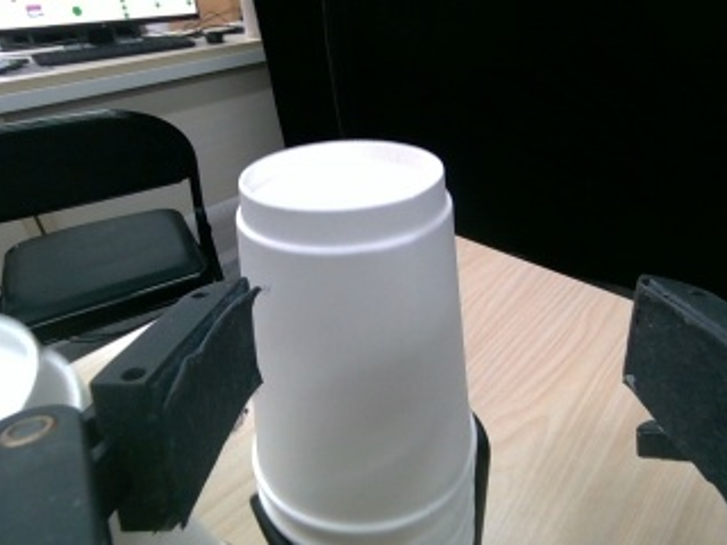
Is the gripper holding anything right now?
No, its jaws are open and it does not appear to be holding anything.

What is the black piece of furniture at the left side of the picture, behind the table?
A folding chair

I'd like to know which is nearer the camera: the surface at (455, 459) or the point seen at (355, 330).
Checking the surface at (455, 459) against the point seen at (355, 330), the one with less depth is the point seen at (355, 330).

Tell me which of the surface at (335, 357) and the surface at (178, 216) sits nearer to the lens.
Checking the surface at (335, 357) against the surface at (178, 216), the one with less depth is the surface at (335, 357).

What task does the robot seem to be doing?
It seems to be picking up or stacking white cups on a table.

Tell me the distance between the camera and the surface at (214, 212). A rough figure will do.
The surface at (214, 212) has a depth from the camera of 1774 mm.

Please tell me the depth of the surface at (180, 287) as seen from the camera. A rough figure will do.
In this image, the depth of the surface at (180, 287) is roughly 1064 mm.

